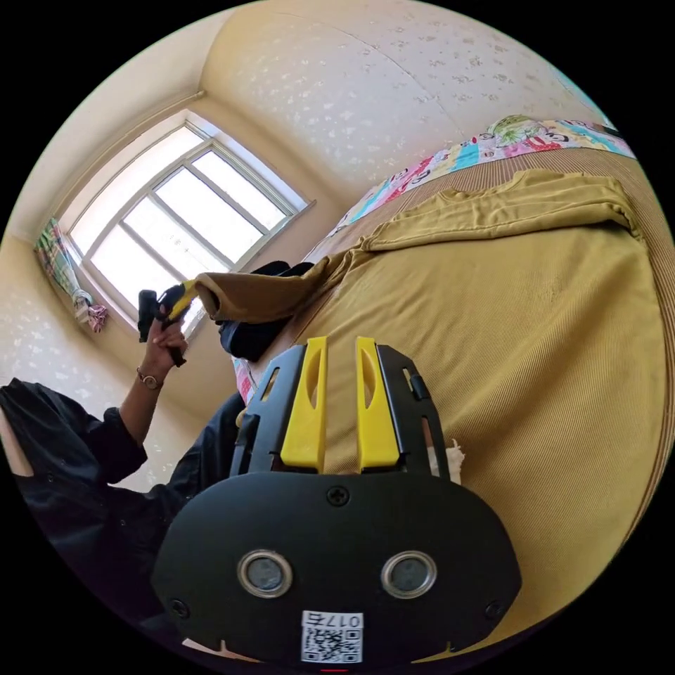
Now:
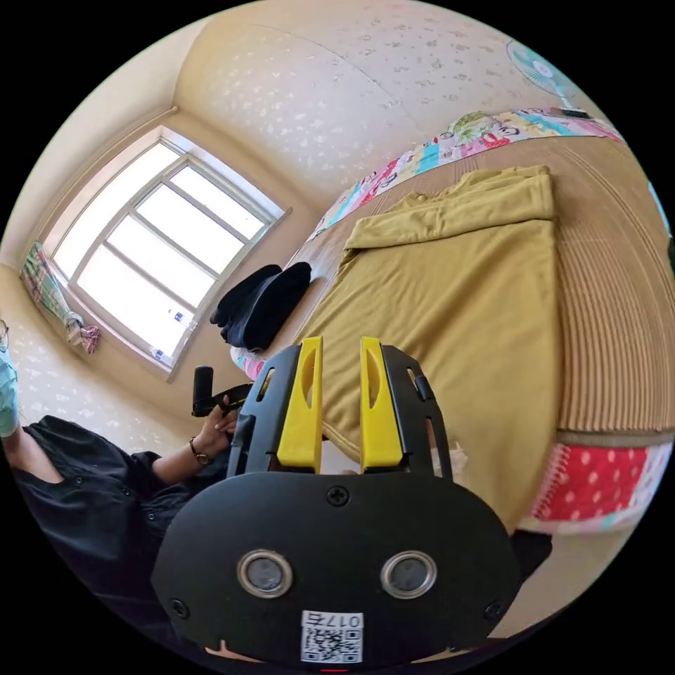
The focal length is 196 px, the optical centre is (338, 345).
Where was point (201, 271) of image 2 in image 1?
[215, 259]
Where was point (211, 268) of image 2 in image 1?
[226, 257]
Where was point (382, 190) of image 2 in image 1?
[412, 187]
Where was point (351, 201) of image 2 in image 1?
[377, 197]
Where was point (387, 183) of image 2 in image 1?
[418, 180]
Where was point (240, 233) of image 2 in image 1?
[260, 222]
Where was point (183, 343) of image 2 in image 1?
[191, 330]
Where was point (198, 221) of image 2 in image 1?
[217, 207]
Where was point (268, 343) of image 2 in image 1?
[266, 349]
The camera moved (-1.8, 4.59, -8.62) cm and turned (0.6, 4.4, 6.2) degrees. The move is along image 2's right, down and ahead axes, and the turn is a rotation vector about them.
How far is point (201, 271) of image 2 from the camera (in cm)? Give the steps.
Same point in image 1: (215, 259)
Lens distortion: too large to triangulate
Estimated depth ≈ 132.0 cm
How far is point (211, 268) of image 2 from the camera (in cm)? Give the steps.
Same point in image 1: (226, 257)
Lens distortion: too large to triangulate
Estimated depth ≈ 135.1 cm
